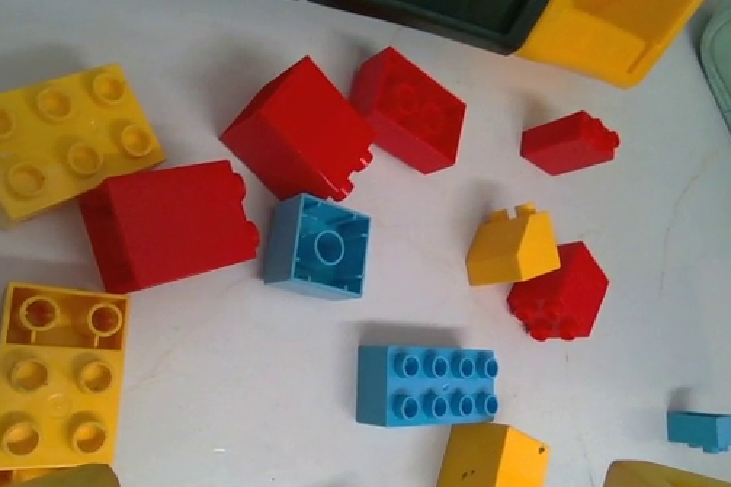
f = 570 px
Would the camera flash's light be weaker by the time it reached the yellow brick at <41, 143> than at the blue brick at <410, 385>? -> no
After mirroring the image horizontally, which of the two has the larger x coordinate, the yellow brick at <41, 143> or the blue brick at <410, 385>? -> the yellow brick
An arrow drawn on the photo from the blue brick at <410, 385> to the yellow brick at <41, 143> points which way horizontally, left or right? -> left
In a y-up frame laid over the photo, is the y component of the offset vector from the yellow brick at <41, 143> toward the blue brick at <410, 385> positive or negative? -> negative
